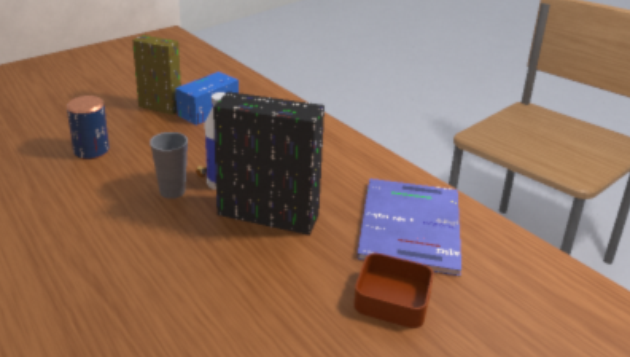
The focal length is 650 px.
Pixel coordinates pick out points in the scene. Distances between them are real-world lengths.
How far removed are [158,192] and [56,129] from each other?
1.150 ft

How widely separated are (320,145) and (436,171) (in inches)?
76.35

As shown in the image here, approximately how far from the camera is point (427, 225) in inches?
43.34

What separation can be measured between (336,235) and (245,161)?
18.9 centimetres

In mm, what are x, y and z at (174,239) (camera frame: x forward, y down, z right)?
(1044, 101, -227)

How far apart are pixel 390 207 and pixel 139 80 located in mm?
634

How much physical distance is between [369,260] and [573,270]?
0.296 meters

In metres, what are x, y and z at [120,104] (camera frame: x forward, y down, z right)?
(1.448, -0.169, -0.448)

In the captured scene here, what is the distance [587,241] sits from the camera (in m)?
2.560

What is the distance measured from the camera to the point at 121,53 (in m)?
1.715

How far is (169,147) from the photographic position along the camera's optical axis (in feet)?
3.745

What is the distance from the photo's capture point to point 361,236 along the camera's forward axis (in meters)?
1.065

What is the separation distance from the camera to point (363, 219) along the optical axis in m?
1.106

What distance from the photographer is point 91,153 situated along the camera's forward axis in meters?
1.227

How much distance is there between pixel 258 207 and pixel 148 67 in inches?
19.42

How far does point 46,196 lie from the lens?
1122 millimetres

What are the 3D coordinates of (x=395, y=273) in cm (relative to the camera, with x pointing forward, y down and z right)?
(100.5, 13.6, 11.3)

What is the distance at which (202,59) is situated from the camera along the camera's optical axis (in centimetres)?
169.0
